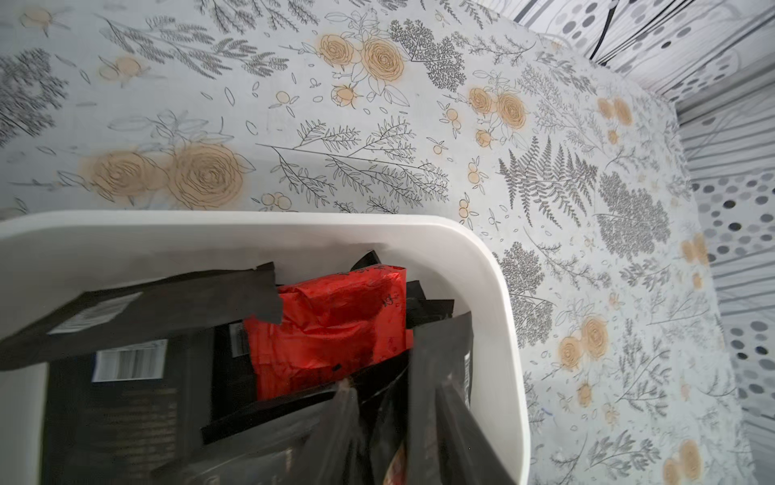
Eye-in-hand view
Give the sideways, vertical and forward/back distances from the fingertips to the white storage box at pixel (68, 253).
[1] left by 0.13 m / down by 0.04 m / forward by 0.03 m [2] right by 0.13 m / up by 0.04 m / forward by 0.03 m [3] left by 0.13 m / up by 0.04 m / forward by 0.03 m [4] right by 0.13 m / down by 0.04 m / forward by 0.03 m
-> 3
